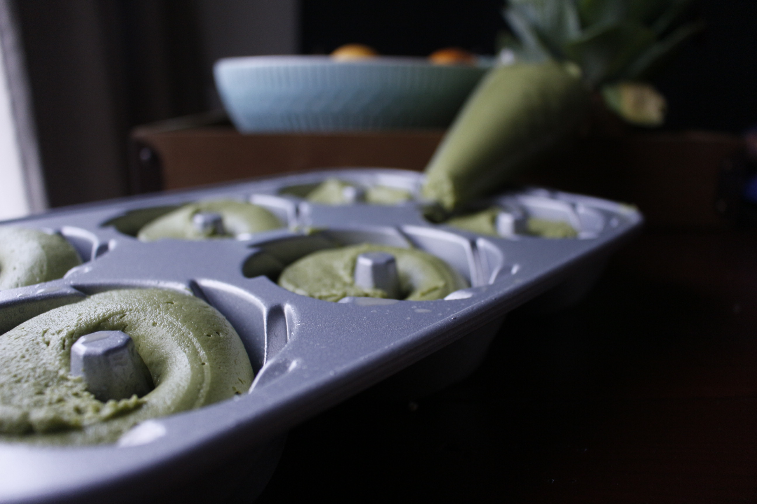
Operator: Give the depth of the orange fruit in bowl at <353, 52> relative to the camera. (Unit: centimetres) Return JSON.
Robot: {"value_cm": 72.8}
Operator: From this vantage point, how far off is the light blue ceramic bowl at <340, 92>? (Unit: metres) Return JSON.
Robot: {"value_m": 0.677}
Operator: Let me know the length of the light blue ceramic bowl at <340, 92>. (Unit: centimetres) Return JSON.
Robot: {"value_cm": 25.1}
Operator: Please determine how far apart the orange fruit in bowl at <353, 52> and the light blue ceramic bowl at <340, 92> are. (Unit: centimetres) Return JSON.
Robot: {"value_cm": 7.6}
